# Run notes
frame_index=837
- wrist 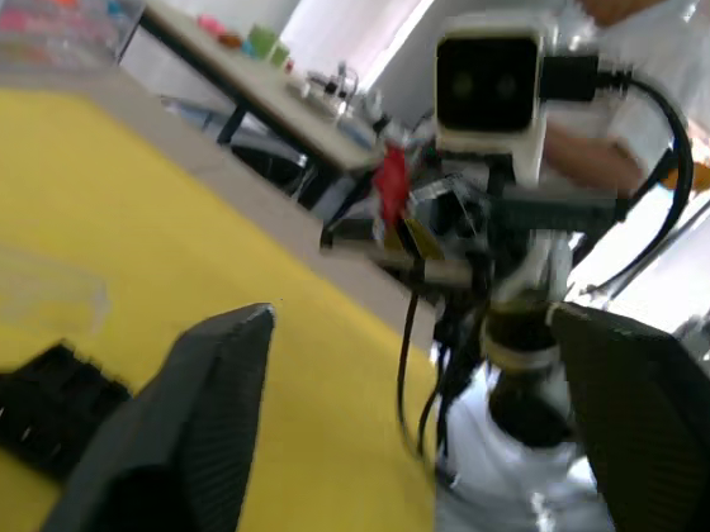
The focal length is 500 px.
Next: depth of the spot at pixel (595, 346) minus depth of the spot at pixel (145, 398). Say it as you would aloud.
two centimetres
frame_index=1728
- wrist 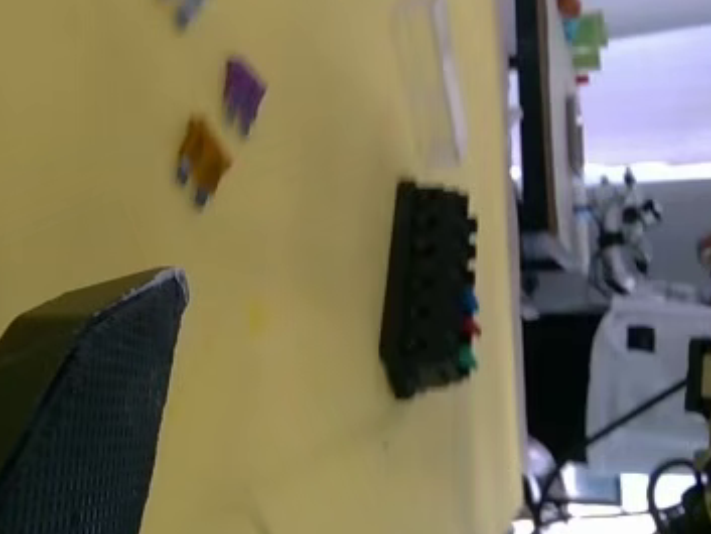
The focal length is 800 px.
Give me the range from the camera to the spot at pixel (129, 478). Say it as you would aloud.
eight centimetres
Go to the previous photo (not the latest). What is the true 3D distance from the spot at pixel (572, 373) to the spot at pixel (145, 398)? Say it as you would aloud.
eight centimetres
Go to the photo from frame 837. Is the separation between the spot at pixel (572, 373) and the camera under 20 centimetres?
yep
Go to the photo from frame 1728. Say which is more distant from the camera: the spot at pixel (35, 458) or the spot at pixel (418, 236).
the spot at pixel (418, 236)
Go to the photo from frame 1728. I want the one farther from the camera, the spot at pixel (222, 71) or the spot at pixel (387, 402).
the spot at pixel (387, 402)
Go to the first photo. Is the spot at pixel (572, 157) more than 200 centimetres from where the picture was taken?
nope
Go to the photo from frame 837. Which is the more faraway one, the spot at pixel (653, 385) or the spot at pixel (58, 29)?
the spot at pixel (58, 29)
